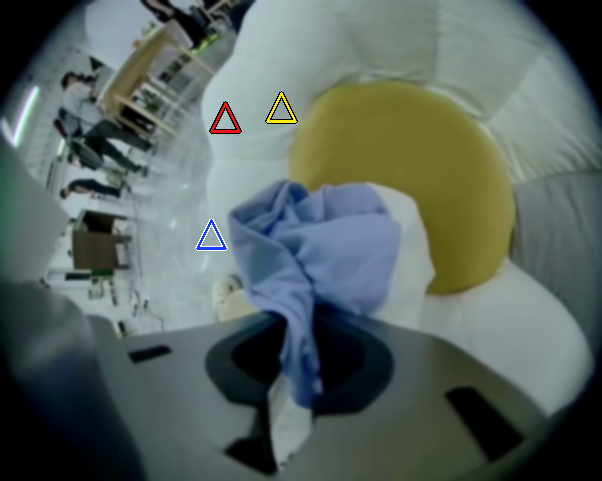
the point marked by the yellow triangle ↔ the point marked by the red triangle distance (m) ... 0.090
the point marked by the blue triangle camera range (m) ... 0.470
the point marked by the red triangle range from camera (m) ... 0.161
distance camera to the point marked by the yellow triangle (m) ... 0.150
